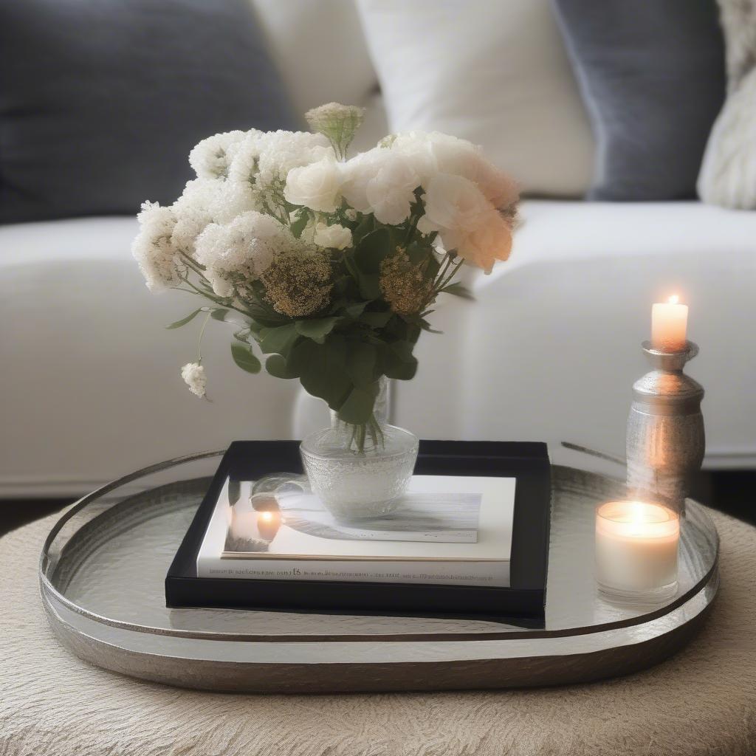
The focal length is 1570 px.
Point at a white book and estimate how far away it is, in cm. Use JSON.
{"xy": [371, 548], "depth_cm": 126.9}
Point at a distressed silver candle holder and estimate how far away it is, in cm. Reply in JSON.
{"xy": [664, 429], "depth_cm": 138.9}
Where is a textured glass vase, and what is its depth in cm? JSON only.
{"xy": [359, 466], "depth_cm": 133.0}
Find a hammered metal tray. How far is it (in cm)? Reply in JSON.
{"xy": [348, 647], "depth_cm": 121.0}
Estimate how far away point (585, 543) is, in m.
1.39
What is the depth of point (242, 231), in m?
1.21
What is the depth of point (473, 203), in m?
1.23
